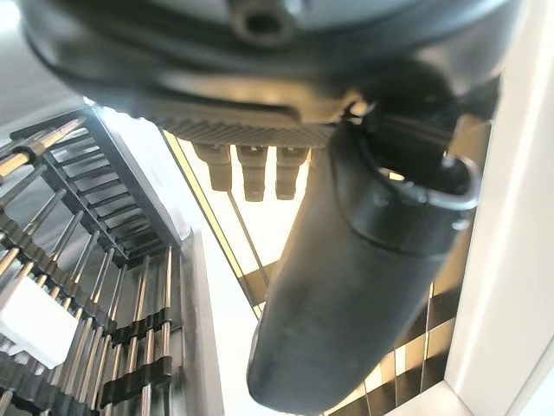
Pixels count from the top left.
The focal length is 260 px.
### What depth would a depth sensor at the camera report for the spot at (265, 336) in inches?
Approximately 3.3 in.

### Find the depth of the spot at (233, 114). [inches]
I'd say 2.4 in.

### Give me the range from the camera to the spot at (300, 365). [inches]
It's 3.1 in away.

### what depth is the spot at (241, 29) at
[inches]
1.8 in, roughly.

### How far does the camera sit from the spot at (342, 317) in inches?
I'd estimate 2.6 in.

### What's the depth to the spot at (420, 64) in inches?
Looks like 1.9 in.

### Give me the range from the camera to the spot at (360, 308). [inches]
It's roughly 2.5 in from the lens.

